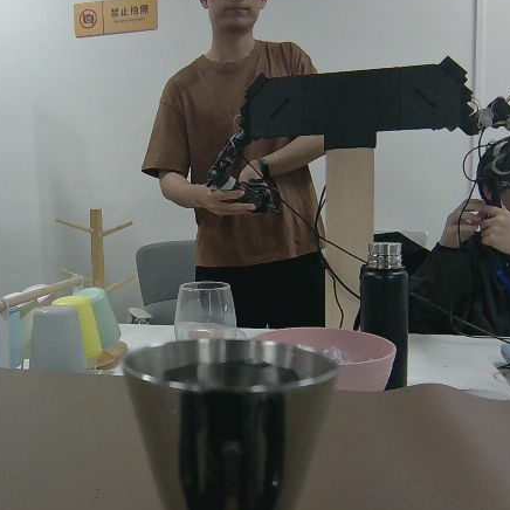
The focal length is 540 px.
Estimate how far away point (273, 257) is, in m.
1.523
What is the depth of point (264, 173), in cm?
146.0
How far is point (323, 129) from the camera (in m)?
1.113
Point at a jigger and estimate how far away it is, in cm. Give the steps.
Pixel: (229, 411)
Edges: (144, 442), (315, 442)
Size in pixels = 315 − 144 = 171 px
Real size ≈ 6.5 cm
Distance from the camera = focal length × real size / size in pixels = 540 × 6.5 / 171 = 20.5 cm
